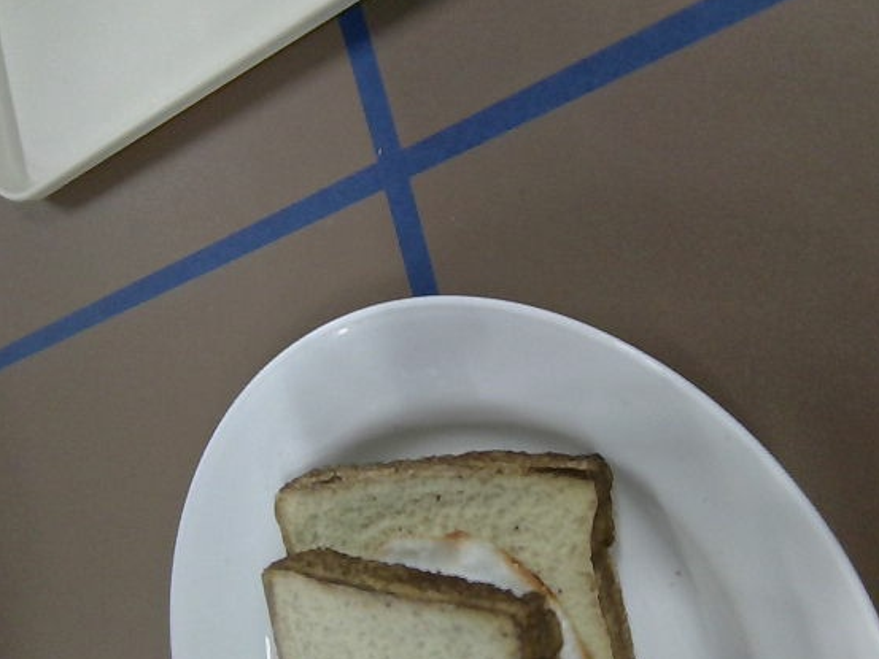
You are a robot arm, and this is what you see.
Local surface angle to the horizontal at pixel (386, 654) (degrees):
5
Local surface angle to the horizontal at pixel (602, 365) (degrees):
28
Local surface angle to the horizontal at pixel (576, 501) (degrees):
5
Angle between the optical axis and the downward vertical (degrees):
30
